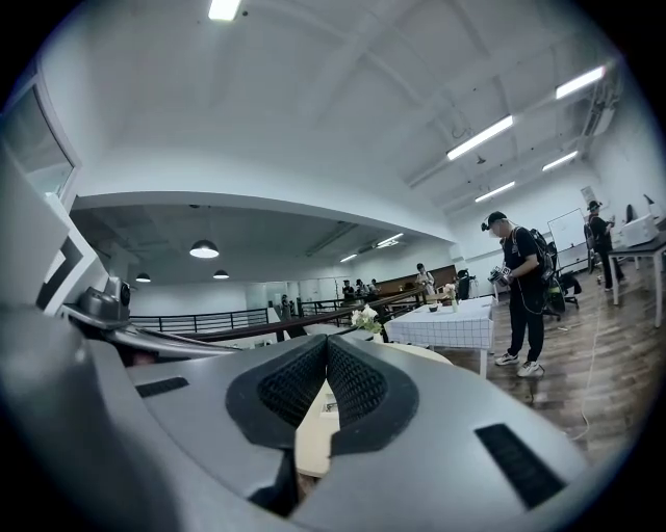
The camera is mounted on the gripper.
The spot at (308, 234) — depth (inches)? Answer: 213.7 inches
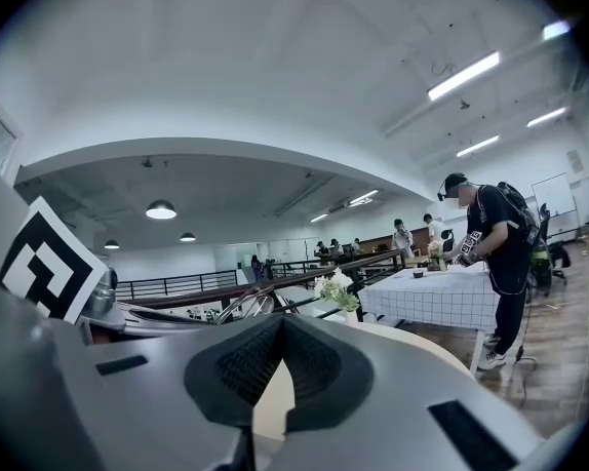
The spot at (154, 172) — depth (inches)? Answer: 103.4 inches
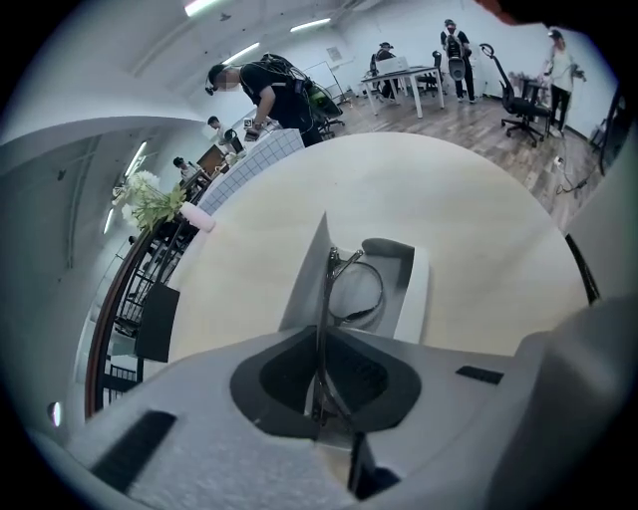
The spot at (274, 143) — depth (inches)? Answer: 34.9 inches
